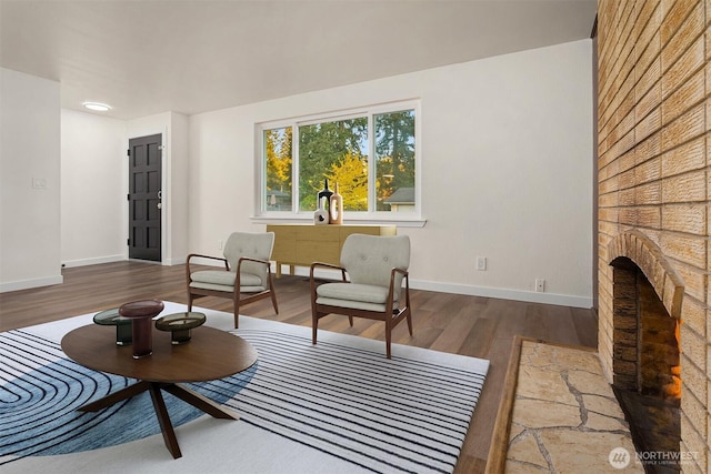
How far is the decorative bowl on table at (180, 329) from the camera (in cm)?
175.8
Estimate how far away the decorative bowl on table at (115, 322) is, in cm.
171.1
